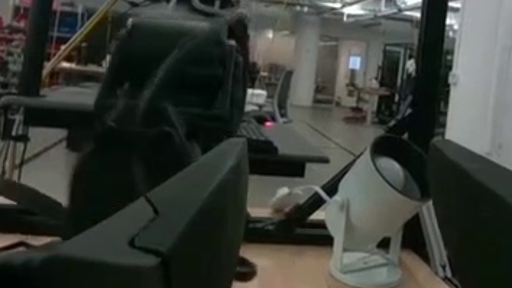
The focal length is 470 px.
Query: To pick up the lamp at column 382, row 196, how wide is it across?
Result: Something like 11.1cm.
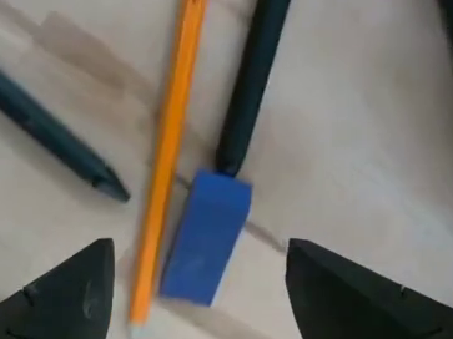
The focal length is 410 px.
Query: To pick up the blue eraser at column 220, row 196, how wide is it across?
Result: Something like 2.1cm.
